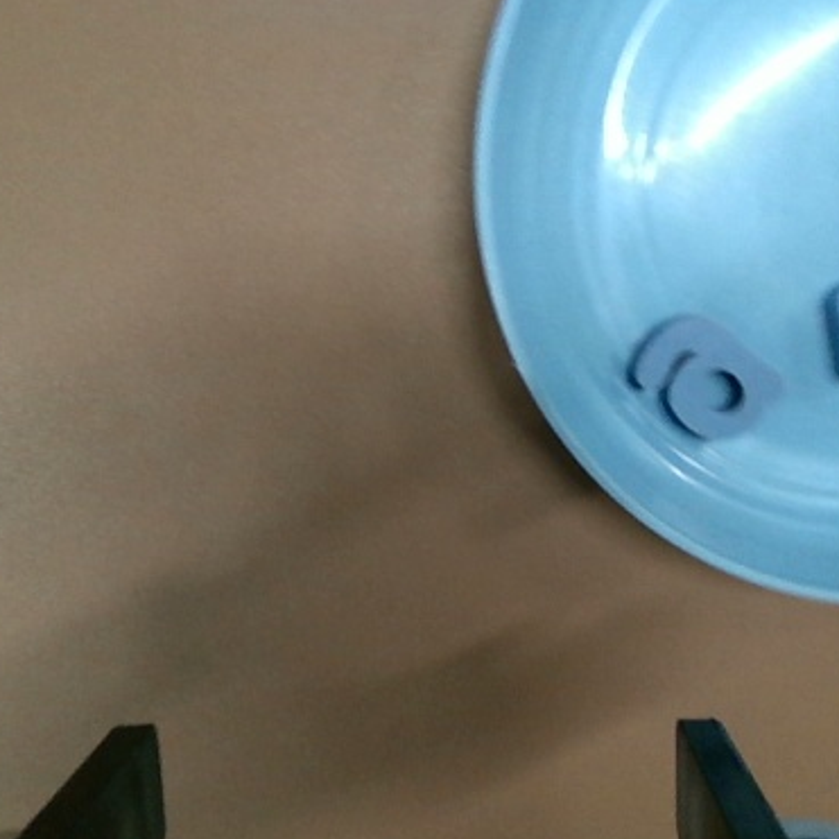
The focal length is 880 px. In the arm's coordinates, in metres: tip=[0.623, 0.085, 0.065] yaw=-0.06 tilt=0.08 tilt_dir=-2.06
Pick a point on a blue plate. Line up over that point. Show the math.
Blue plate: at (564, 358)
Where the gripper would land: (442, 592)
Error right in the image ≈ 0.029 m
Error up in the image ≈ 0.064 m
Image right, in the arm's axes = (cos(yaw), sin(yaw)) = (cos(-0.06), sin(-0.06)) = (0.998, -0.060)
Image up, in the arm's axes = (-sin(yaw), cos(yaw)) = (0.060, 0.998)
Move = error right · image right + error up · image up = 0.029 · (0.998, -0.060) + 0.064 · (0.060, 0.998) = (0.033, 0.062) m
Goal = tip + move = (0.623, 0.085) + (0.033, 0.062) = (0.656, 0.147) m
Length of the move = √(0.033² + 0.062²) = 0.070 m
Lined up to begin with (within 0.02 m)? 0.070 ≥ 0.02, so no
